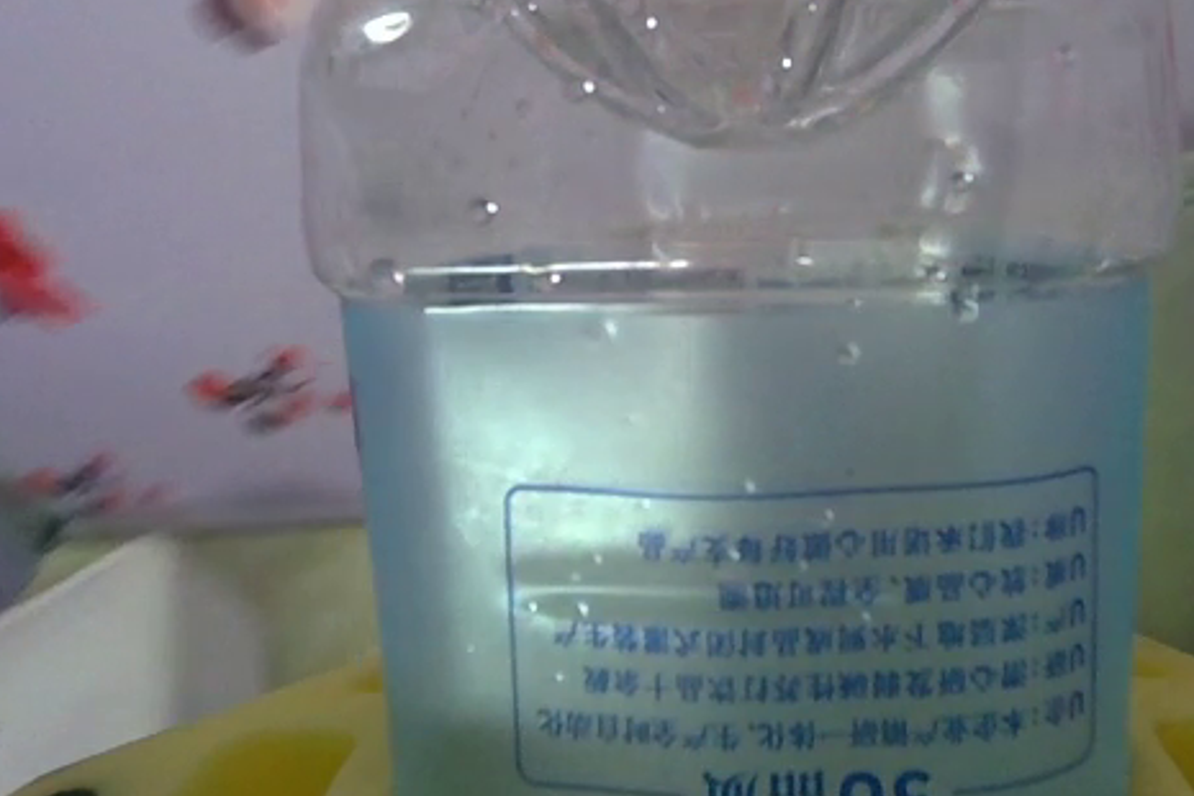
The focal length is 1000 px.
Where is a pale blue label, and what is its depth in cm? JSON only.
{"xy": [733, 440], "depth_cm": 5.5}
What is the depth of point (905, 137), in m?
0.060
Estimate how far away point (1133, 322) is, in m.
0.060
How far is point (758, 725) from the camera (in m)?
0.055
